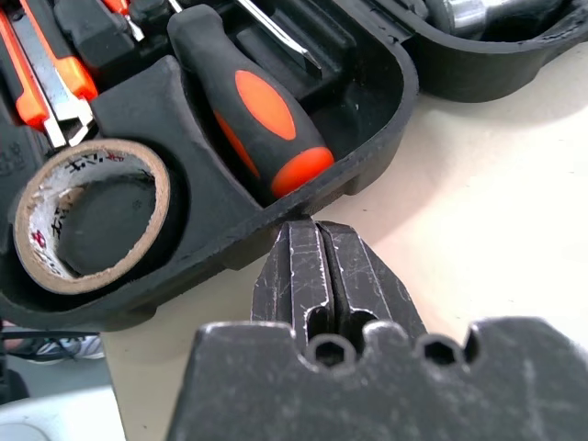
For my lab report, what is the width of the tape roll at column 93, row 216?
(1) 16 millimeters
(2) 27 millimeters
(3) 49 millimeters
(4) 9 millimeters
-> (3)
How long would a straight line from the tape roll at column 93, row 216 to the screwdriver handle at column 262, row 114 be?
(1) 649 millimeters
(2) 65 millimeters
(3) 140 millimeters
(4) 302 millimeters
-> (2)
